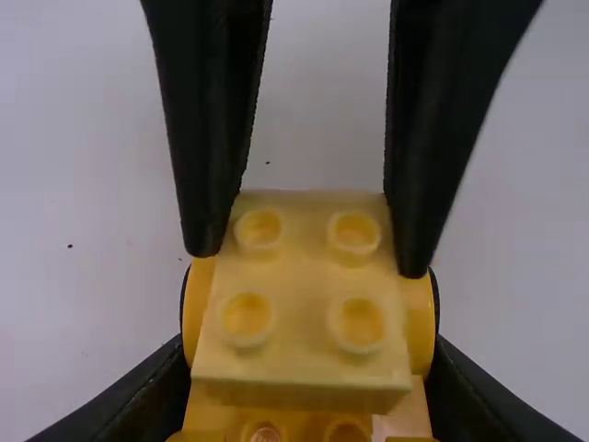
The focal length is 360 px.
the spot at pixel <524, 67>/the spot at pixel <123, 400> closer to camera ... spot at pixel <123, 400>
the spot at pixel <378, 428>/the spot at pixel <323, 86> closer to camera ... spot at pixel <378, 428>
the spot at pixel <347, 200>/the spot at pixel <525, 343> closer to camera ... spot at pixel <347, 200>
the spot at pixel <153, 78> z-depth (centimeters) ... 18.3
